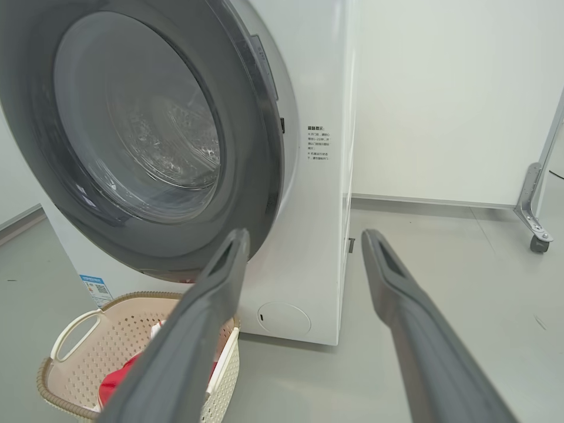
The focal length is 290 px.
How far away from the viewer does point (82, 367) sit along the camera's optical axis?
0.490 meters

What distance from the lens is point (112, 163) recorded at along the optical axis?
51.1 cm

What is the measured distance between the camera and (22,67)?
0.400 m

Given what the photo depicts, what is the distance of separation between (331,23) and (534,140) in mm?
856

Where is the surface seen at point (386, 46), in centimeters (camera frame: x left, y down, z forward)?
(-28.8, -45.6, 78.0)

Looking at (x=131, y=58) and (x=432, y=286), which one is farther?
(x=432, y=286)

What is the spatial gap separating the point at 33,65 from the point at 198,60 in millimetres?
282

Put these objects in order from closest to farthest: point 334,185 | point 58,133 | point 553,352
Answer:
point 334,185 → point 58,133 → point 553,352

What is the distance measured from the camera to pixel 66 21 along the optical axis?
366 mm

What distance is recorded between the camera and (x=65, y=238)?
23.23 inches

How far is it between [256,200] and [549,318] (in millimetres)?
743

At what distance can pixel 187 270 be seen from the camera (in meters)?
0.459

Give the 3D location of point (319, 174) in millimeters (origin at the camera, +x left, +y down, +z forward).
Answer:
(-50, -50, 385)

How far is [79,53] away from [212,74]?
0.808 feet

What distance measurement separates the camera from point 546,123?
767 millimetres

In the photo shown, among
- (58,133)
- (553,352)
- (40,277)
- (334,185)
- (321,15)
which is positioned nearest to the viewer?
(321,15)

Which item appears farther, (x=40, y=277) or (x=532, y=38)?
(x=40, y=277)

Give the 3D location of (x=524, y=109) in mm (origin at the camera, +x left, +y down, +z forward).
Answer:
(-679, -286, 766)

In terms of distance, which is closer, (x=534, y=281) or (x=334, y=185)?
(x=334, y=185)

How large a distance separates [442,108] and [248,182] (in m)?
0.748

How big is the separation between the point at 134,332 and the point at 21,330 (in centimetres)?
35.2

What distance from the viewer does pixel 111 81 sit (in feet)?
1.422

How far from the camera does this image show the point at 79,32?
1.258 ft
